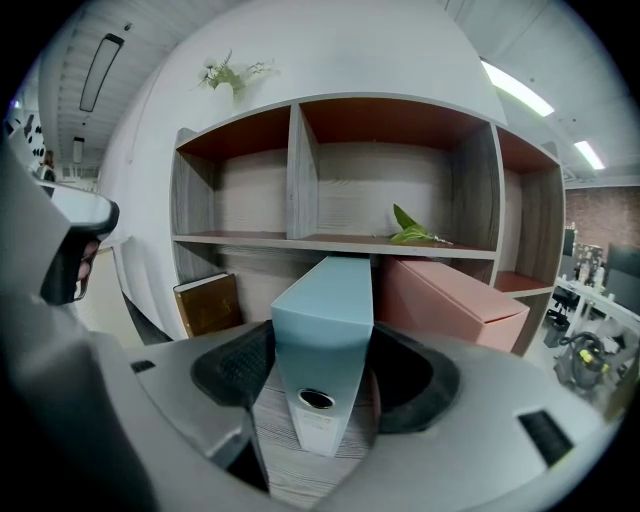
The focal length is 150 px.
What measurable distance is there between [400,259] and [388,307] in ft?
0.28

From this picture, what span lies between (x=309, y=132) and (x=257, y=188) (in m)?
0.19

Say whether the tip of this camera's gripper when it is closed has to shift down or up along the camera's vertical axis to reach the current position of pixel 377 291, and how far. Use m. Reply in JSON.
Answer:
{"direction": "down", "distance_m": 0.036}

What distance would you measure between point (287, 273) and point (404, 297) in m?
0.27

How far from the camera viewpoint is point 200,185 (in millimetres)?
317

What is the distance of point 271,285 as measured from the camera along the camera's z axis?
38.1 cm

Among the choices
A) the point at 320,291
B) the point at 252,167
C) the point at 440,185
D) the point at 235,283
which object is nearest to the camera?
the point at 320,291

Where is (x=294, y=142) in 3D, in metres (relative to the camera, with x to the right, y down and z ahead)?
(-0.040, -0.150, 0.179)

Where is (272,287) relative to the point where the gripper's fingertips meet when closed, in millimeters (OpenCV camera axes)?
(-128, 43, 275)

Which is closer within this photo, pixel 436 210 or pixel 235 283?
pixel 436 210

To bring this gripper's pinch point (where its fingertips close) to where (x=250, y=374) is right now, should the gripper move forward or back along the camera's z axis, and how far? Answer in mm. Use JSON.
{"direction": "back", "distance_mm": 48}

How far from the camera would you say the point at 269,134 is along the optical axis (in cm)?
24.7

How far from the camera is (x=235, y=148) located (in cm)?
28.8

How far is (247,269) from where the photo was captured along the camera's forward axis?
0.39 metres

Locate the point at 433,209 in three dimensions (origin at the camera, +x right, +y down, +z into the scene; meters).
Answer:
(0.236, -0.090, 0.276)

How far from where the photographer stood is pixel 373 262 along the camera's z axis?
308 mm

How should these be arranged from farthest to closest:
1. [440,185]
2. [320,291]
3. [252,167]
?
[252,167] → [440,185] → [320,291]

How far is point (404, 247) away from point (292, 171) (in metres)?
0.18

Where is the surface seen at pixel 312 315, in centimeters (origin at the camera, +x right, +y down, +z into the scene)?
(-0.6, 3.3, 7.3)

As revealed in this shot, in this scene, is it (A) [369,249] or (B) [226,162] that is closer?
(A) [369,249]

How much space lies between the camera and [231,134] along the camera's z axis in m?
0.23

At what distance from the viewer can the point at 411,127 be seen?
199mm

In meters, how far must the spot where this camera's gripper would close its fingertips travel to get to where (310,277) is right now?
0.03

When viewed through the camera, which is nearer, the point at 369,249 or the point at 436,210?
the point at 369,249

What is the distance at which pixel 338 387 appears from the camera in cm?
8.1

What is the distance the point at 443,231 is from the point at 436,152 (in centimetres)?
17.7

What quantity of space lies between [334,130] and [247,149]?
215mm
